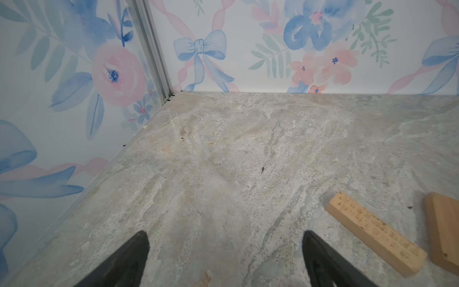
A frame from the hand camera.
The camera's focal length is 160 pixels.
To reach the small natural-wood block seen at (404, 255), the hand has to go right.
Aligning the fingers with the small natural-wood block seen at (404, 255), as seen in the wrist camera, takes a vertical move of 0.054 m down.
Along where the gripper points, the separation between its tips and the small natural-wood block seen at (404, 255) is 0.022 m.
